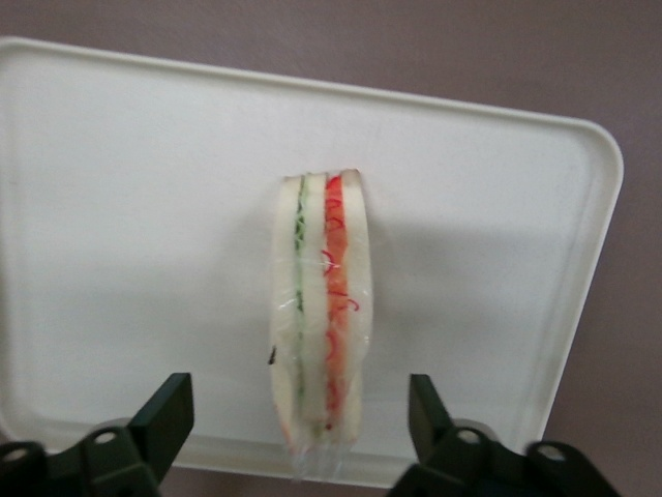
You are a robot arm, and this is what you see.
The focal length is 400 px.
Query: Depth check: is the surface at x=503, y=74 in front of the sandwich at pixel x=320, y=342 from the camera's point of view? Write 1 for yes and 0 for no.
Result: 0
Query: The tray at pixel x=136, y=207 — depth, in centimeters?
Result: 24.5 cm.
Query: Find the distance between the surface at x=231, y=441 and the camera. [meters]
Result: 0.288 m.
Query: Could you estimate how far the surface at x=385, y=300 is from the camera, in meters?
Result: 0.263 m.
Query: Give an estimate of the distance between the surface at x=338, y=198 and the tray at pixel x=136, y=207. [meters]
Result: 0.128 m.
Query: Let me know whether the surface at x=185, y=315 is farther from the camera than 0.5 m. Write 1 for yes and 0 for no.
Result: 0
